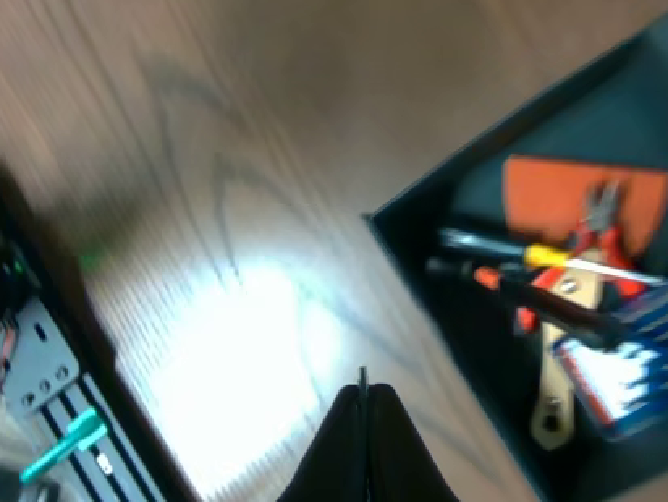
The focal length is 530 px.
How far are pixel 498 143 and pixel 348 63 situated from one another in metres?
0.130

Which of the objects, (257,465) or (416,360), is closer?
(416,360)

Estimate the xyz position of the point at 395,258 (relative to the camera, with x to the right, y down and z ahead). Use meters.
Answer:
(0.035, 0.004, 0.296)

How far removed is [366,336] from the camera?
1.232 feet

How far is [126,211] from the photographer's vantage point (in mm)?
425

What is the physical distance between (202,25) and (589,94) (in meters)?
0.288

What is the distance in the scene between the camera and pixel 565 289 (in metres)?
0.323

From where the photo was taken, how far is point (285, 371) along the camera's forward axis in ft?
1.285

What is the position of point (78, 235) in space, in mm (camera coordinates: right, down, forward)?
(-207, -13, 436)

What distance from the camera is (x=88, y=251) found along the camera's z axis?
434 mm

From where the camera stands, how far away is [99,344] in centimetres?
43.2

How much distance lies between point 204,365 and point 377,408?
1.138 ft

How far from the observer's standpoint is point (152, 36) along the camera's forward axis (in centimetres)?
41.7

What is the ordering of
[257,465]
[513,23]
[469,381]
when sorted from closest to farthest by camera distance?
[469,381] → [513,23] → [257,465]

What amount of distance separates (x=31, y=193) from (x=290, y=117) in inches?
9.17

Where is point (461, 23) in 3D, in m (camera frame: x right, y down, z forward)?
(0.089, -0.158, 0.355)

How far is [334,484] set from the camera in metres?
0.062

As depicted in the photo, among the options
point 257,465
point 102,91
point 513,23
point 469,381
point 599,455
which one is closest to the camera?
point 469,381

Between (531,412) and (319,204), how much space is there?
0.200m

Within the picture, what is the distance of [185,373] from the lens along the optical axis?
413 mm

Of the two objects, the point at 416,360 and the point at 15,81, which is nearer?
the point at 416,360

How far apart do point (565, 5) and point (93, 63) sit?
1.192 feet

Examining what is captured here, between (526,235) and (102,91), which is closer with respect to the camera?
(526,235)
